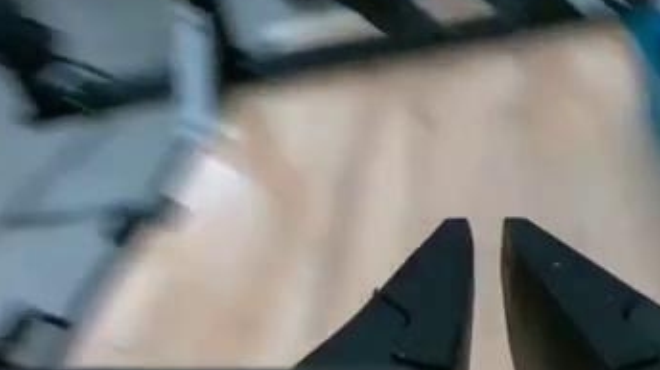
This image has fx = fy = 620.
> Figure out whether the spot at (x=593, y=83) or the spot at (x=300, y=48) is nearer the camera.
the spot at (x=593, y=83)
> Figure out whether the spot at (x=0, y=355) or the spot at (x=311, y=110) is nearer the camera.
the spot at (x=0, y=355)
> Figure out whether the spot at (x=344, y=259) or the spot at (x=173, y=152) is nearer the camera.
the spot at (x=344, y=259)
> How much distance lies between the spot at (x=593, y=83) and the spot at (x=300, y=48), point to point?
My estimate is 34.9 cm.
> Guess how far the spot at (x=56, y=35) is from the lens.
The camera is 78.9 cm from the spot at (x=56, y=35).
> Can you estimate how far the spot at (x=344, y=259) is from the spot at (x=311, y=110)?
24.4 cm
